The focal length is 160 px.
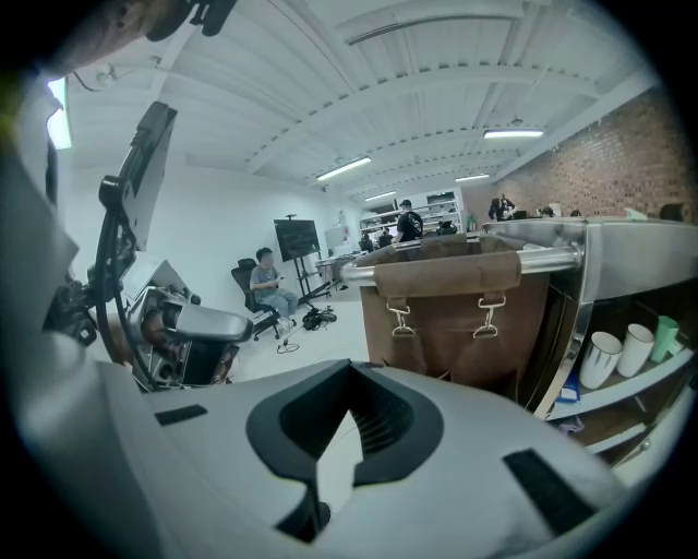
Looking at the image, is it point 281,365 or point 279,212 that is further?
point 279,212

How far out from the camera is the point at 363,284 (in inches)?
8.68

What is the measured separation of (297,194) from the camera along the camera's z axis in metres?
3.57

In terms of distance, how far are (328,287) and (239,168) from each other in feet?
10.65

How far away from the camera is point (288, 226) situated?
3236 millimetres

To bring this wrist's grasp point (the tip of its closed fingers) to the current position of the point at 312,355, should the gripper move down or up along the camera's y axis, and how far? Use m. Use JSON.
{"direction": "down", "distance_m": 0.913}

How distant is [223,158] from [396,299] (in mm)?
3414

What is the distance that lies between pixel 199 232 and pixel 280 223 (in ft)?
5.00

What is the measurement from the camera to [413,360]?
0.24m

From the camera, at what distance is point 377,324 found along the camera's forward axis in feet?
0.89

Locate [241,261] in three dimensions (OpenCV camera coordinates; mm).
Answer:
(-1791, -226, 2422)

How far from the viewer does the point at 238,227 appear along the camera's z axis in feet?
8.05

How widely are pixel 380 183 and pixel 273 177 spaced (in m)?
2.78

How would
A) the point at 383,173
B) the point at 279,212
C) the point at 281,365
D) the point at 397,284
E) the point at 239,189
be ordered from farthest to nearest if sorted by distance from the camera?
the point at 383,173 → the point at 279,212 → the point at 239,189 → the point at 281,365 → the point at 397,284

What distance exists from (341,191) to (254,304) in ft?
12.69

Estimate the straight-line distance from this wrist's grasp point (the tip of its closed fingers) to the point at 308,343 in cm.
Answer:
225.0

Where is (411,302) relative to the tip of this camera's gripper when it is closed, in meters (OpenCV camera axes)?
(0.086, -0.017, 0.095)

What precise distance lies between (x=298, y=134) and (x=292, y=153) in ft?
1.78

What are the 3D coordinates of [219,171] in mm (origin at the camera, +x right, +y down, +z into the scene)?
(-2267, -1800, 2126)

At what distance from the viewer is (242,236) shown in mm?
2524

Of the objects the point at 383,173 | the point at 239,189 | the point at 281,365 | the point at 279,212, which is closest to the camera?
the point at 281,365

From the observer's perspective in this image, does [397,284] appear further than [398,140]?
No

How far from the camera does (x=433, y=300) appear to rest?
0.19 meters

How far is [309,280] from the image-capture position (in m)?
3.76

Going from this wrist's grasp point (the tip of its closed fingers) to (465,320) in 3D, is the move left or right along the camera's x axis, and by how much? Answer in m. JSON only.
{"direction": "right", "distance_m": 0.152}

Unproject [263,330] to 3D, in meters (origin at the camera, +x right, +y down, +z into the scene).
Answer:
(-1.496, 0.954, 2.568)

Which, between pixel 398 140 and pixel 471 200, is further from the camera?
pixel 471 200
